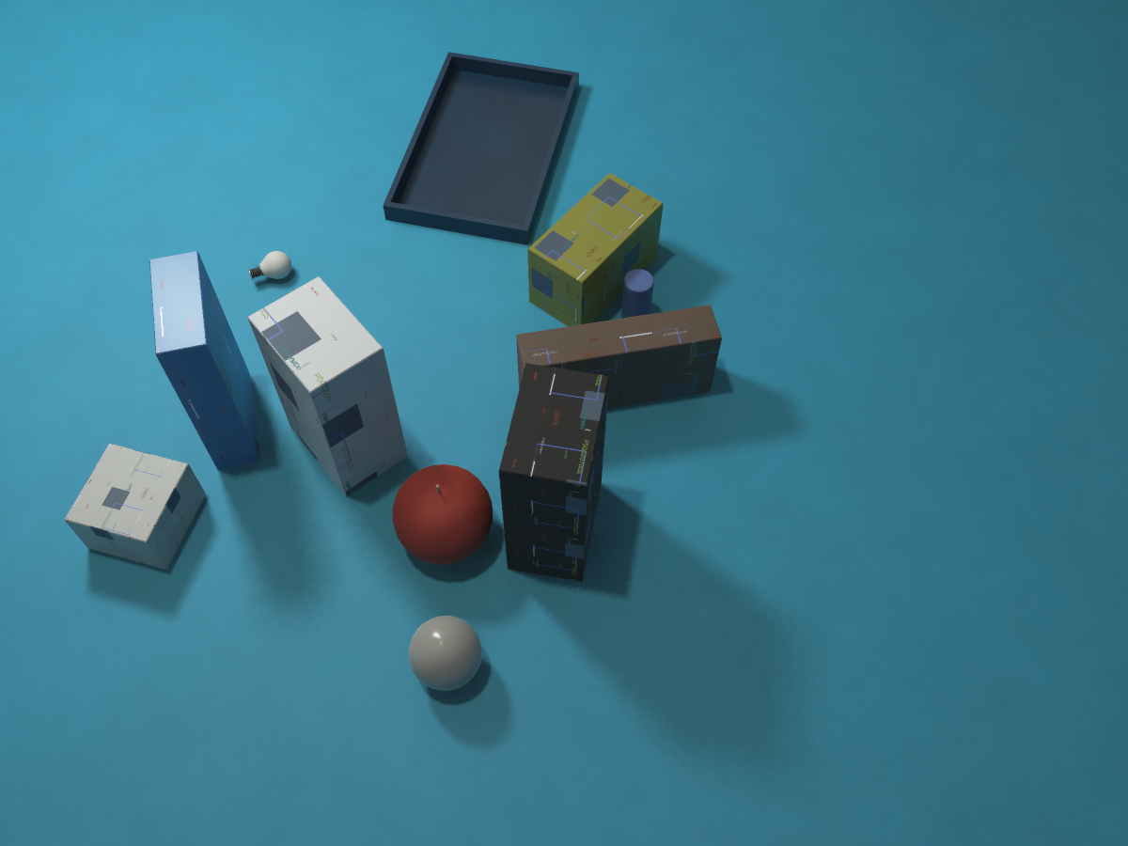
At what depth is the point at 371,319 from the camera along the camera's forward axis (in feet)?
3.418

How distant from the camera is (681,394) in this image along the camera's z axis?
0.993m

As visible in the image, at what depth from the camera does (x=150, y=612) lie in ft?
2.892

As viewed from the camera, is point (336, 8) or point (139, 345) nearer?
point (139, 345)

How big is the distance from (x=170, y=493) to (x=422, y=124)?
0.495 m

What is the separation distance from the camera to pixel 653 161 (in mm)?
1157

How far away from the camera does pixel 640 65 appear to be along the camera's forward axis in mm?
1238

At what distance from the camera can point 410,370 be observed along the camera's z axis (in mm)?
1010

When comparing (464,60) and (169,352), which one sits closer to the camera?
(169,352)

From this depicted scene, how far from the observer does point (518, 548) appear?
34.06 inches

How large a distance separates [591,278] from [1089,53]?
0.713m

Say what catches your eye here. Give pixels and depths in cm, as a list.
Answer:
- box (634,353): 92.2 cm

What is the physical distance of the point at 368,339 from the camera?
0.825 m

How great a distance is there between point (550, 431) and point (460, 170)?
0.467 m

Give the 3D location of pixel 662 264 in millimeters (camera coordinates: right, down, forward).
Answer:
(98, -159, 1081)

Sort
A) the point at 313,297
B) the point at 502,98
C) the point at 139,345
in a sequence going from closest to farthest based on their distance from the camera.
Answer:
1. the point at 313,297
2. the point at 139,345
3. the point at 502,98

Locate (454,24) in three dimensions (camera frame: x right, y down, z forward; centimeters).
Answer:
(-12.9, -47.0, 127.3)

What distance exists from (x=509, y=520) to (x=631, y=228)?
1.072ft
